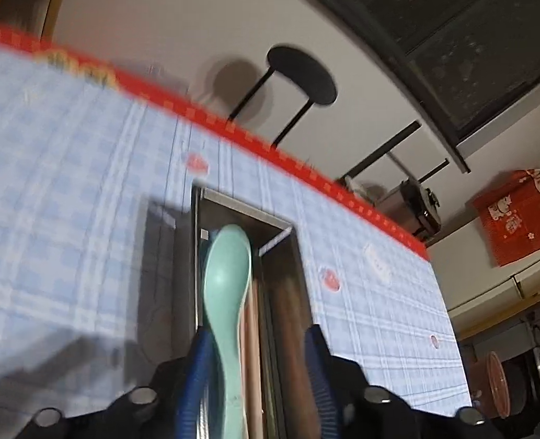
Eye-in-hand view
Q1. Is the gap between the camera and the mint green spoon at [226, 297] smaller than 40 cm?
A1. Yes.

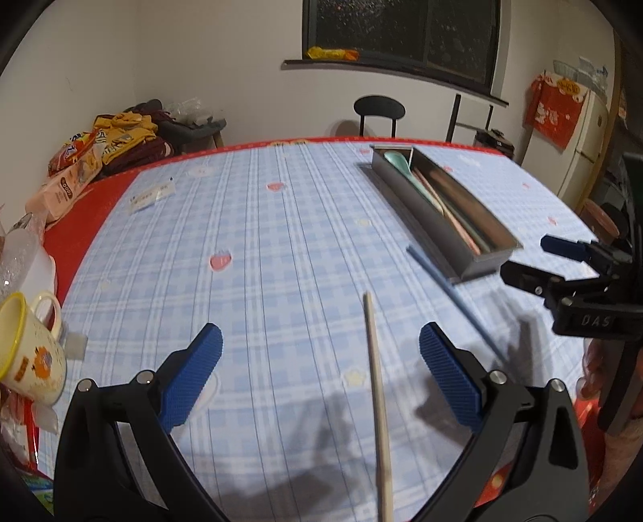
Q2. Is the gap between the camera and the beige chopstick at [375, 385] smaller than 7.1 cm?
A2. No.

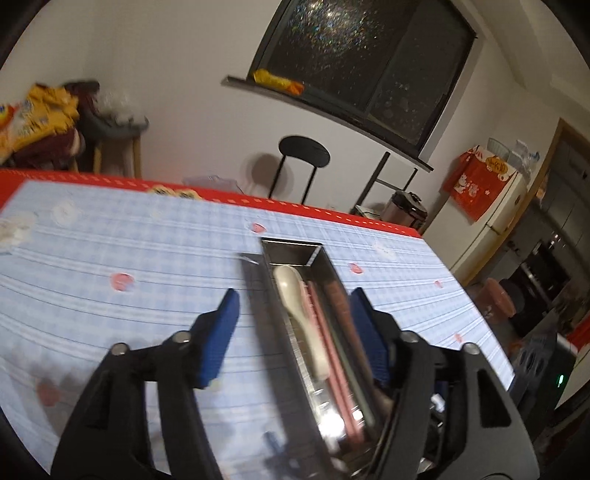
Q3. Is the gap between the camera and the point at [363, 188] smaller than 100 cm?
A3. No.

